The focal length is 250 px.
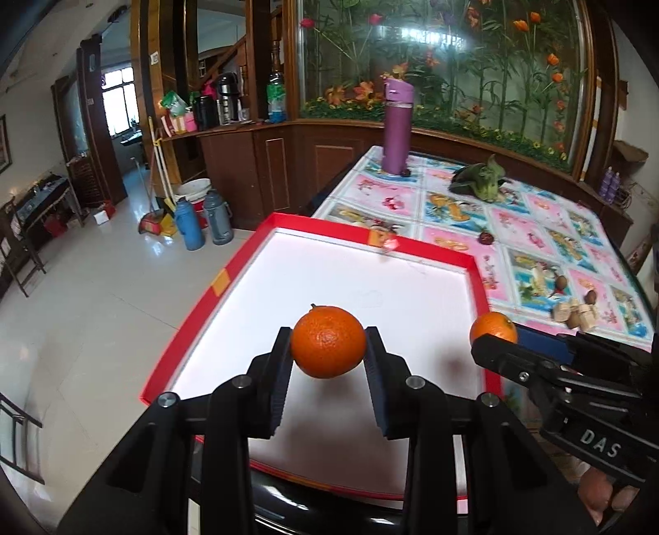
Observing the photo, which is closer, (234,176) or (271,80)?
(271,80)

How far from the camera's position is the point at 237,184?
4.850 feet

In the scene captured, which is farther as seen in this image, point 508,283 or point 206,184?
point 206,184

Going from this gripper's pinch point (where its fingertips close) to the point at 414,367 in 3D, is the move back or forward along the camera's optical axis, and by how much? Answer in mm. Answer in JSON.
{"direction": "forward", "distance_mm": 60}

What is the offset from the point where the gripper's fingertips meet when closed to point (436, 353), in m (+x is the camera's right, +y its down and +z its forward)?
(0.097, 0.038, 0.070)

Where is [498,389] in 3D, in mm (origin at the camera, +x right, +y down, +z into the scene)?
(136, 93, 150)

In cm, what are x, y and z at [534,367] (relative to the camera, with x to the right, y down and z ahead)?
(9.8, 4.5, 8.3)

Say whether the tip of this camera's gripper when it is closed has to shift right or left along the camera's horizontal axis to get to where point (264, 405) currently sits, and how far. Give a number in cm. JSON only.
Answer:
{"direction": "left", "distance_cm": 1.9}

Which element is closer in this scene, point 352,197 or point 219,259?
point 352,197

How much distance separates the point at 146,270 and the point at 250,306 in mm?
1652

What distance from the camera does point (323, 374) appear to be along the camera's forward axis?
100 mm

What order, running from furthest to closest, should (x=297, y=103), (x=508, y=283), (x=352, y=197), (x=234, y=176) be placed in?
(x=234, y=176) → (x=297, y=103) → (x=352, y=197) → (x=508, y=283)

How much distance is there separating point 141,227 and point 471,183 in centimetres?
230.9

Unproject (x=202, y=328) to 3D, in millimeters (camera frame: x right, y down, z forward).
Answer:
(-112, 52, 205)

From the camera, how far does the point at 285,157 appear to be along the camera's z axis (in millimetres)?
1400

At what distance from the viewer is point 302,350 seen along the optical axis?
0.327 ft

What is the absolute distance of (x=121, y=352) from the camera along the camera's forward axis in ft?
3.101

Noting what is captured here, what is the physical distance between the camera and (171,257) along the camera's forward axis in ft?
4.936

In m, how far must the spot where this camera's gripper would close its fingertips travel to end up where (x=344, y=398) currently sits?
0.074

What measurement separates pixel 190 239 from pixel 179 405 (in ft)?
5.536

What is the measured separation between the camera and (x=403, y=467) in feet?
0.428

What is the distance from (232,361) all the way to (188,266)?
58.53 inches

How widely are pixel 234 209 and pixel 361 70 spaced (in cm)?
119.9

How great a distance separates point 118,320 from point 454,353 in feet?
5.310

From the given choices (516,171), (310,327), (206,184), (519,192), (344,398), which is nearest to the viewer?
(310,327)

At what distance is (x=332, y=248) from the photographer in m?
0.303

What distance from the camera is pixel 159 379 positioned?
152 mm
